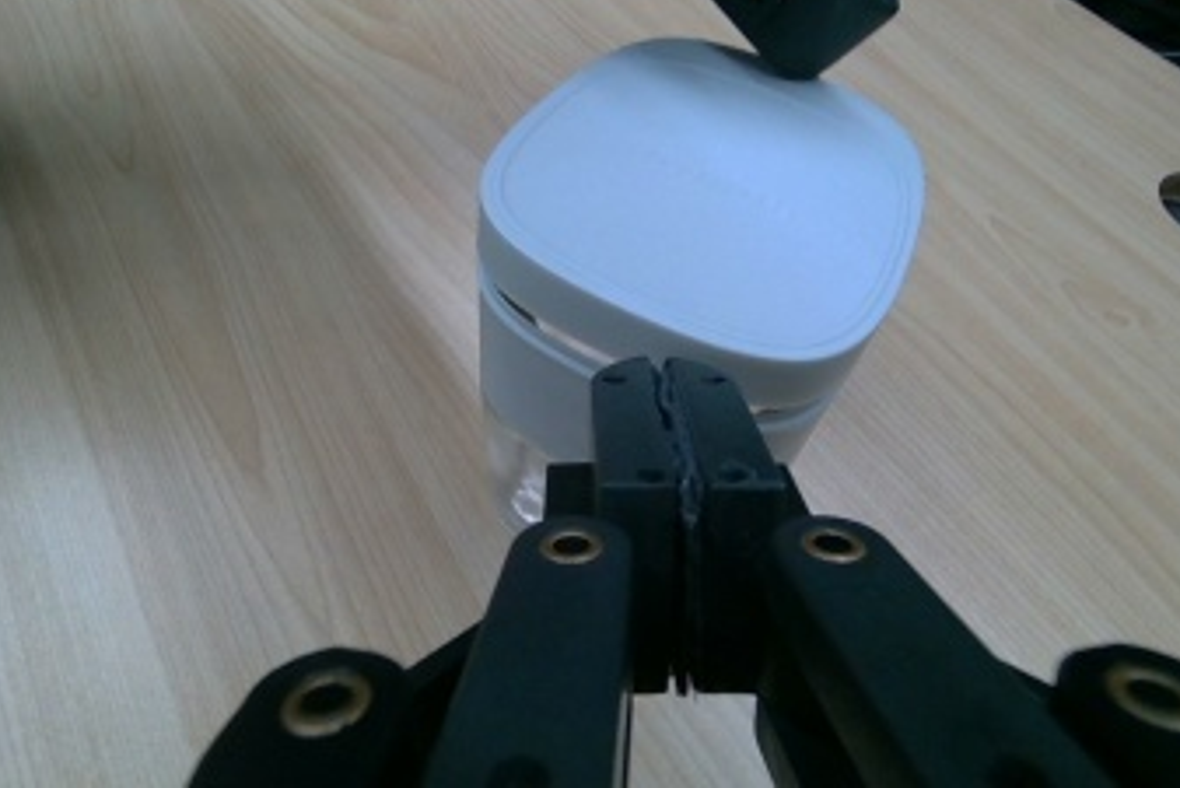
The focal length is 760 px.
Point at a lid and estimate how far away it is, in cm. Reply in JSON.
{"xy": [705, 187], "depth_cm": 13.3}
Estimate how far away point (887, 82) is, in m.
0.37
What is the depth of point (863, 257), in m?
0.14
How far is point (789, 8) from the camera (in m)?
0.15
